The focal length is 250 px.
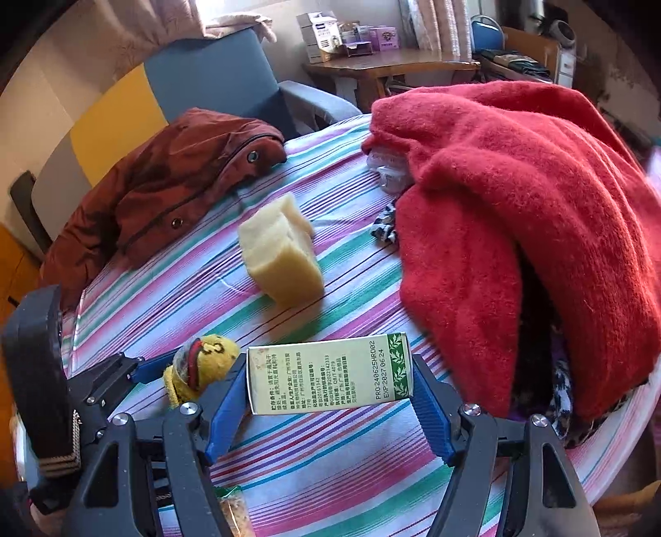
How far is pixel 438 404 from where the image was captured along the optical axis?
0.075 m

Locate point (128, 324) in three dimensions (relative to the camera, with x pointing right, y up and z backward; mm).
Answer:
(-239, -42, -231)

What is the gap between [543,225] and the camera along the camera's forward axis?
8.0 centimetres

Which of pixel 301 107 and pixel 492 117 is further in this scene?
pixel 301 107

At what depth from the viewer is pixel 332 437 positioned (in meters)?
0.138

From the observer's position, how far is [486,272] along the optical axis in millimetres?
113

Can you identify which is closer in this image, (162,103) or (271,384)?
(271,384)

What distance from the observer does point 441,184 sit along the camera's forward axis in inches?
5.78

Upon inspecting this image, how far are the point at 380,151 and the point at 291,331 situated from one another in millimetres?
191

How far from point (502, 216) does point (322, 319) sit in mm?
136

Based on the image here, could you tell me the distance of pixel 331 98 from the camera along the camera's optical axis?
448 millimetres

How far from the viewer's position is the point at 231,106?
24.03 inches

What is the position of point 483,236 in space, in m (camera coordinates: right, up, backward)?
(0.083, 0.029, -0.117)

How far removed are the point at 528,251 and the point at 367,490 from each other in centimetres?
15.5

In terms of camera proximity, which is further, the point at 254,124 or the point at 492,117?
the point at 254,124

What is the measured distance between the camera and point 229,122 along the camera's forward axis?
0.282m

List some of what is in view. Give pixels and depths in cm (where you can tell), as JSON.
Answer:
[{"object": "wooden desk", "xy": [392, 66]}, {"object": "snack packet", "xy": [235, 512]}, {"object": "red sweater", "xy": [528, 215], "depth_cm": 8.5}, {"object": "green-and-cream carton", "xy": [326, 378], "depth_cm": 9.8}]

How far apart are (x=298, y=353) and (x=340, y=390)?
0.023 metres
